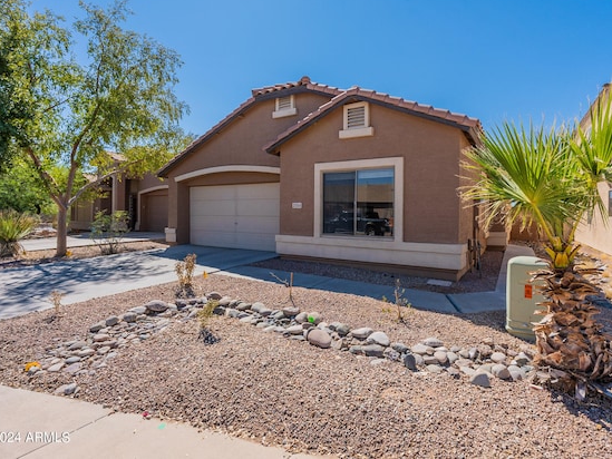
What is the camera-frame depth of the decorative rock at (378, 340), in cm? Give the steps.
Edges: (367, 337), (390, 344)
Actual size across the view ≈ 32.6 cm
Size in the image = √((390 - 367)² + (344 - 337)²) = 24 px
Focal length ≈ 330 px
Distance from the camera = focal length × actual size / size in the image = 330 × 32.6 / 24 = 448.2 cm
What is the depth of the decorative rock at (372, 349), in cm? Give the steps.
Edges: (361, 349), (384, 350)
Actual size across the view ≈ 28.4 cm
Size in the image = √((384 - 361)² + (350 - 349)²) = 23 px
Distance from the camera = focal length × actual size / size in the image = 330 × 28.4 / 23 = 407.5 cm
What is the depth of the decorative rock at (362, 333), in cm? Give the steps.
Edges: (349, 335), (373, 331)
Actual size across the view ≈ 33.9 cm
Size in the image = √((373 - 349)² + (335 - 331)²) = 24 px
Distance from the camera = focal length × actual size / size in the image = 330 × 33.9 / 24 = 466.1 cm
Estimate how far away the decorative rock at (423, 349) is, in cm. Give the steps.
Edges: (411, 347), (433, 351)
Actual size across the view ≈ 28.3 cm
Size in the image = √((433 - 411)² + (351 - 347)²) = 22 px
Distance from the camera = focal length × actual size / size in the image = 330 × 28.3 / 22 = 424.5 cm
